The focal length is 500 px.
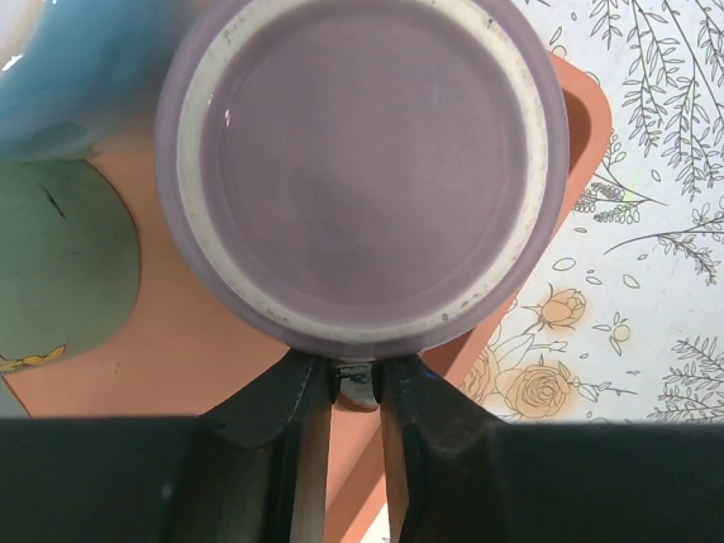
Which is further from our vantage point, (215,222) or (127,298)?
(127,298)

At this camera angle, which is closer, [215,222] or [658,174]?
[215,222]

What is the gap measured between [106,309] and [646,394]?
0.228 metres

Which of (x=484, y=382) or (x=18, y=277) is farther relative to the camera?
(x=484, y=382)

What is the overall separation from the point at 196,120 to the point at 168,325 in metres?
0.120

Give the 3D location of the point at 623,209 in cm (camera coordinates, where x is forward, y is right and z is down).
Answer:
(20.2, 10.7, -2.5)

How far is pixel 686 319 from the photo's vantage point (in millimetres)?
215

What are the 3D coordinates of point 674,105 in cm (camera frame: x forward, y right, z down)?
(19.3, 12.2, -6.5)

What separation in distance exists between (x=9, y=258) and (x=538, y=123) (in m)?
0.138

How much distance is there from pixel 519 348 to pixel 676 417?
0.278 feet

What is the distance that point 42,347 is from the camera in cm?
15.2

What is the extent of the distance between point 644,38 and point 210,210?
0.180 meters

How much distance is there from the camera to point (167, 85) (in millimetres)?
93

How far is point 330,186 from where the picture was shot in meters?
0.097

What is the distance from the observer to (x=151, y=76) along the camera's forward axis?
11.6 centimetres

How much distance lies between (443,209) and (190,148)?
0.164 ft

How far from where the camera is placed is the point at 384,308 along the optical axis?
0.102m

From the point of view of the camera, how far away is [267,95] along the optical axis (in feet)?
0.309

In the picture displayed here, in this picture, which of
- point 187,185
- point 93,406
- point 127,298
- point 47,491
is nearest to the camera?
point 47,491

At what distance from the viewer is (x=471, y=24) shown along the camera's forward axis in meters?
0.090

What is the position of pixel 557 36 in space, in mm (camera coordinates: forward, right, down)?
(185, 73, -88)

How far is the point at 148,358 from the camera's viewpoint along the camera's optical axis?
19.6 cm

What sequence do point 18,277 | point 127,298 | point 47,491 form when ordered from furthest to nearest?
1. point 127,298
2. point 18,277
3. point 47,491
